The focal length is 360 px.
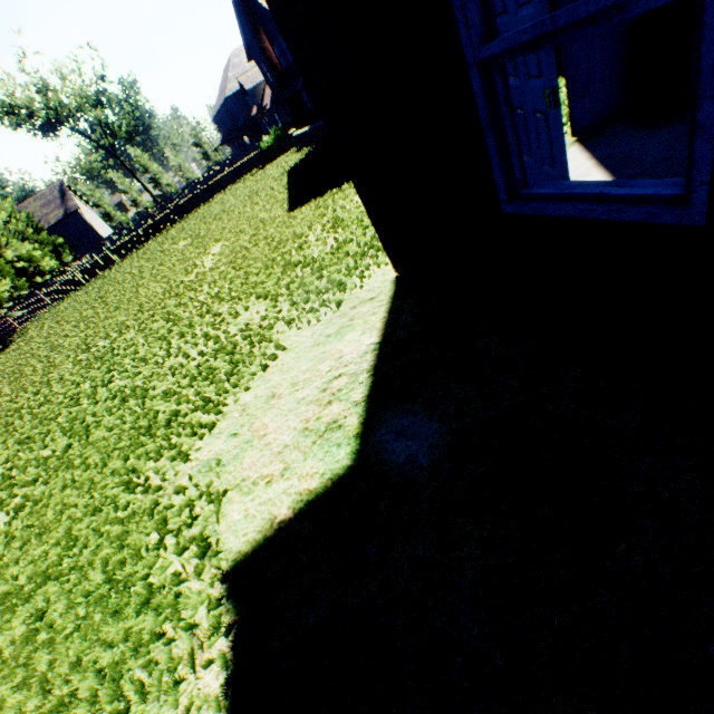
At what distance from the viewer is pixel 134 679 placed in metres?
2.06

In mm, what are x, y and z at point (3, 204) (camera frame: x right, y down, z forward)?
(-33937, -14636, 34312)

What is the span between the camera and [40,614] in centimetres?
286

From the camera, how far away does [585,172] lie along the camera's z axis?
4.09 m

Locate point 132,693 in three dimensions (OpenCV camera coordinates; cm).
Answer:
(-126, 189, 201)

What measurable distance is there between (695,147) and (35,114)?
65.4 meters

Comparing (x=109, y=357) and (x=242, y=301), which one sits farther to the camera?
(x=109, y=357)

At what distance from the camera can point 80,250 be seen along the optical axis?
53188 millimetres

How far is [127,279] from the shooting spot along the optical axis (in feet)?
49.6

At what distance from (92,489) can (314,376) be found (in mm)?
2826

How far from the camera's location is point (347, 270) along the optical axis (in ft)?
16.3

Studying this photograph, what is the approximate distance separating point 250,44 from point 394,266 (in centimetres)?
3988

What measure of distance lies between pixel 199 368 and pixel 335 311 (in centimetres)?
218

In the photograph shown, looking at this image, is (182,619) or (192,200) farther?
(192,200)

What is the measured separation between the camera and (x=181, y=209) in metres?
27.0

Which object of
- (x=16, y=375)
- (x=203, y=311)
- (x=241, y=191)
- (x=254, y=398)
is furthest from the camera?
(x=241, y=191)

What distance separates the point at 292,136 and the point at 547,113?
2124 centimetres

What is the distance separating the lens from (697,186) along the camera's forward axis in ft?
4.39

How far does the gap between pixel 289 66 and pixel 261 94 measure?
13.8m

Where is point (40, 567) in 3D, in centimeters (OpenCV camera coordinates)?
(-293, 195, 330)

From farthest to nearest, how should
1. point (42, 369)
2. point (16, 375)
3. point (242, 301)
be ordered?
1. point (16, 375)
2. point (42, 369)
3. point (242, 301)

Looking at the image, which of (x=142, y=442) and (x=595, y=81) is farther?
(x=595, y=81)

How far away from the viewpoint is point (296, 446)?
9.64 ft
